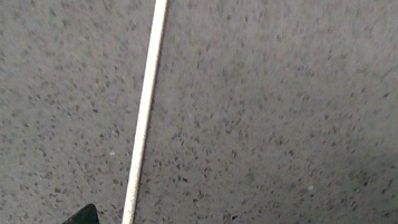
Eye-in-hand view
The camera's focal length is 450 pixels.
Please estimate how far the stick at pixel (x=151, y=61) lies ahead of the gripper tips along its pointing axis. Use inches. 6.0 inches
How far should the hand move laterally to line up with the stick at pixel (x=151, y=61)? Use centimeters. left by 5.4 centimeters
